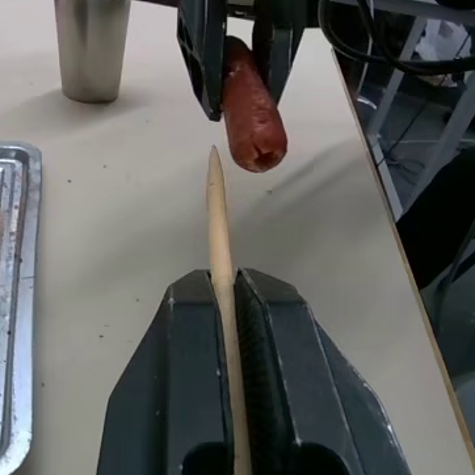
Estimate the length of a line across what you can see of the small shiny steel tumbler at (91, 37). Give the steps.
Real size ≈ 5.1 cm
Edge pixels: (57, 33), (125, 42)
Size in pixels = √((125 − 57)² + (42 − 33)²) = 69 px
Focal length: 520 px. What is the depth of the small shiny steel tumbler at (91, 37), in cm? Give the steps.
Distance from the camera = focal length × real size ÷ size in pixels = 520 × 5.1 ÷ 69 = 38.4 cm
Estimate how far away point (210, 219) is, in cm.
13.1
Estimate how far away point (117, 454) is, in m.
0.061
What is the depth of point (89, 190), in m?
0.317
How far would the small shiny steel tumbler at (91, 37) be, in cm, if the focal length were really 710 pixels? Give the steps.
Distance from the camera = focal length × real size ÷ size in pixels = 710 × 5.1 ÷ 69 = 52.5 cm
